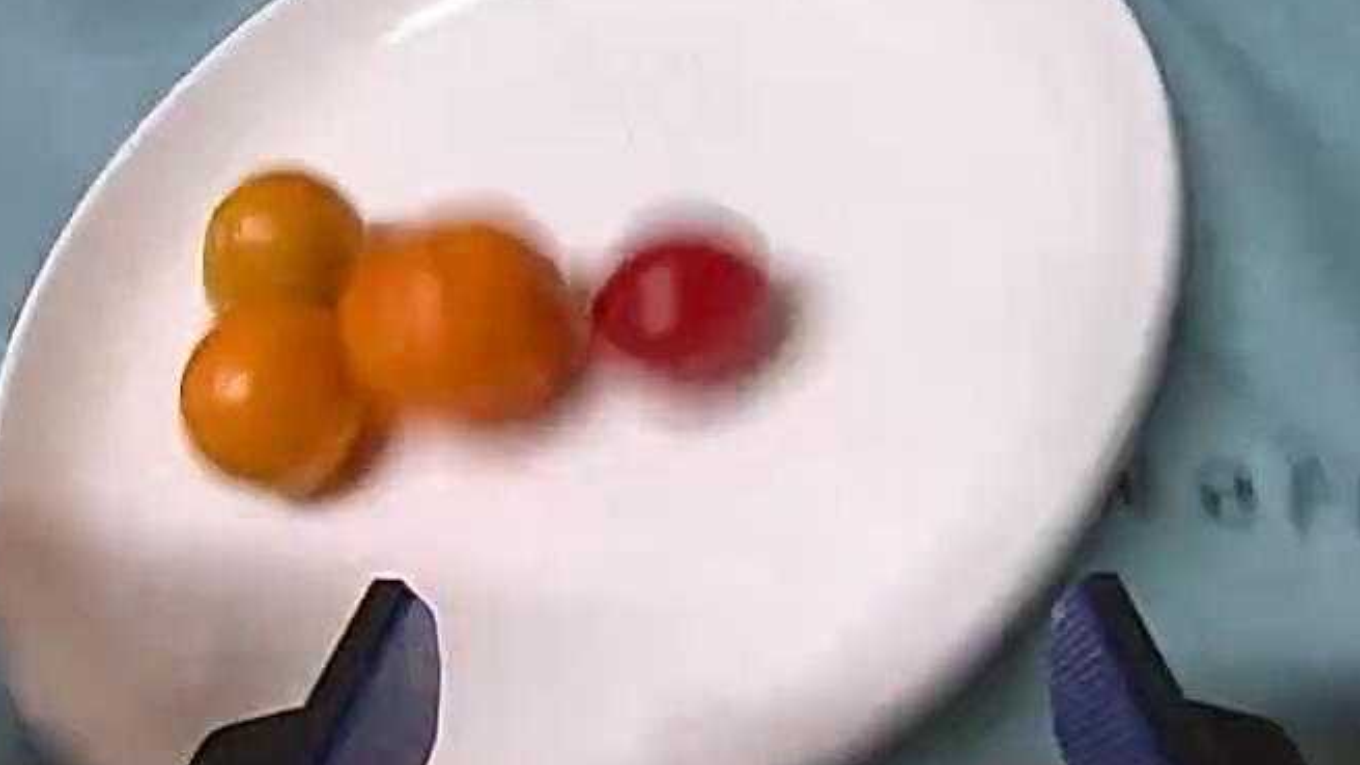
How wide do my fingers need to spread to hold the red cherry tomato near (693, 305)? About 2.9 cm
Depth check: which is nearer the camera, the small orange fruit near (463, 324) or the white oval plate? The small orange fruit
How broad is the small orange fruit near (463, 324)? About 4.5 cm
Range to the red cherry tomato near (693, 305)? About 21.6 cm
